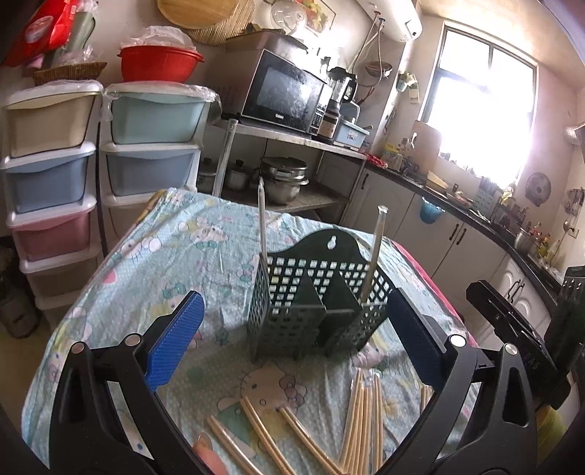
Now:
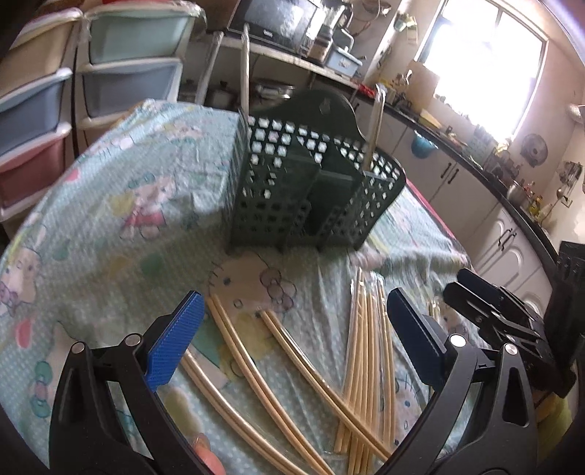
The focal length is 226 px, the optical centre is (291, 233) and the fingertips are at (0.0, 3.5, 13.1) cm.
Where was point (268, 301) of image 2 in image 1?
[285, 399]
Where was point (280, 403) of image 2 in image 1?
[291, 466]
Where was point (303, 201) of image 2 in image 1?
[313, 329]
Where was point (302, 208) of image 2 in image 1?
[312, 332]
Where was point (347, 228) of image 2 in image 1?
[350, 339]
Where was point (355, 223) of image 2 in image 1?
[356, 334]
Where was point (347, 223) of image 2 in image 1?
[349, 336]
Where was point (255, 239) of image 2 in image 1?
[275, 352]
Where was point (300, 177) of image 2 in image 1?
[310, 317]
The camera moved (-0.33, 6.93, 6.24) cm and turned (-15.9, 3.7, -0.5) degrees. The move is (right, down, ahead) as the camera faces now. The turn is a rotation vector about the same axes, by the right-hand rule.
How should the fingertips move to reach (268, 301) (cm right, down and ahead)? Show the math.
In image 1: (285, 399)
Lens distortion: too large to triangulate
Depth ≈ 19.1 cm
Right of the camera ≈ -2.0 cm
Down from the camera ≈ 5.9 cm
Offset = (right, down, depth) - fingertips = (-2.0, 5.9, 19.1) - (0.0, 3.5, 13.1) = (-2.0, 2.4, 6.0) cm
Between the fingers? no
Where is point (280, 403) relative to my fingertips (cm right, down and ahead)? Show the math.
In image 1: (291, 466)
Lens distortion: too large to triangulate
Depth ≈ 12.9 cm
Right of the camera ≈ -0.8 cm
Down from the camera ≈ 12.3 cm
Offset = (right, down, depth) - fingertips = (-0.8, 12.3, 12.9) - (0.0, 3.5, 13.1) = (-0.8, 8.8, -0.2) cm
Between the fingers? no
